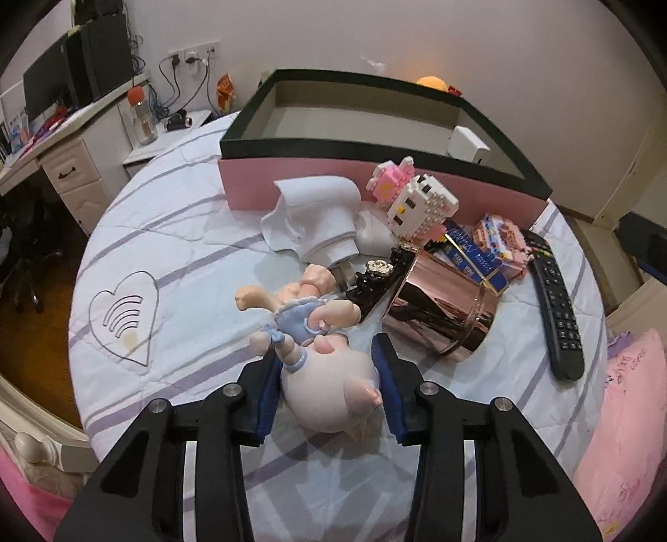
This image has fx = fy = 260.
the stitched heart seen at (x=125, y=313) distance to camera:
5.0 in
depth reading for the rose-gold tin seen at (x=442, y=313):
4.4 in
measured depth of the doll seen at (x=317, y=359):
3.4 in
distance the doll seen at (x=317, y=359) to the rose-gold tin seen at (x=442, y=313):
2.5 in
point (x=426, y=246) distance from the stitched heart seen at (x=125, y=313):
8.2 in
